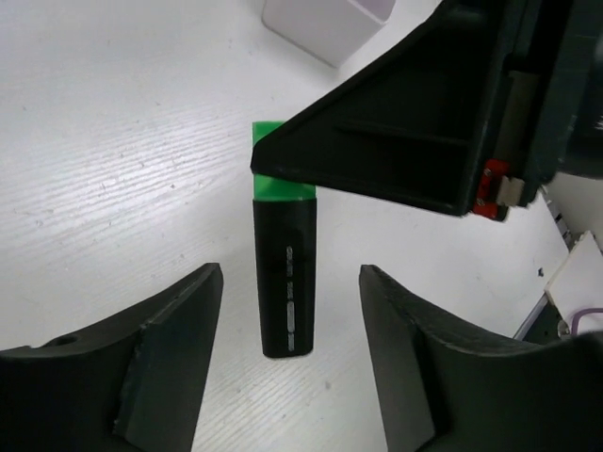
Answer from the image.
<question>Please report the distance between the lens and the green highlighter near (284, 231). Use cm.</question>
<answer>Maybe 15.0 centimetres.</answer>
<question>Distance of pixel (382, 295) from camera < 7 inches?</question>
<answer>Yes.</answer>
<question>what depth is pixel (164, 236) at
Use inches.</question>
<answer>It's roughly 9.9 inches from the lens.</answer>
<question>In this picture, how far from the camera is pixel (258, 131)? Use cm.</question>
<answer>Maybe 14.8 centimetres.</answer>
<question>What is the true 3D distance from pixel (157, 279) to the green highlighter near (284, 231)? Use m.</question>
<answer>Approximately 0.134 metres.</answer>
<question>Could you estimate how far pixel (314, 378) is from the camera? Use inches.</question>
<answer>About 11.3 inches.</answer>
